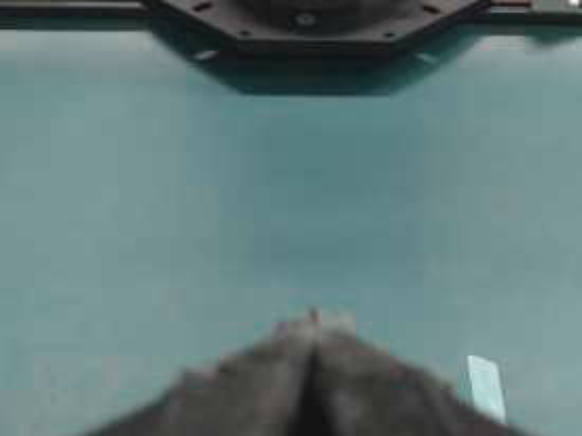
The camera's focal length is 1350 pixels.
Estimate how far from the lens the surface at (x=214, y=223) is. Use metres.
From the viewpoint of this photo, the surface at (x=214, y=223) is 0.588m away.
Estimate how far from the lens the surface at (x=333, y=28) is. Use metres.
From the viewpoint of this photo, the surface at (x=333, y=28) is 0.681m away.
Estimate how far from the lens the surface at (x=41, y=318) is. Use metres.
From the viewpoint of this photo, the surface at (x=41, y=318) is 0.532m away.
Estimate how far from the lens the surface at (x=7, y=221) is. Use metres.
From the viewpoint of this photo, the surface at (x=7, y=221) is 0.588m away.
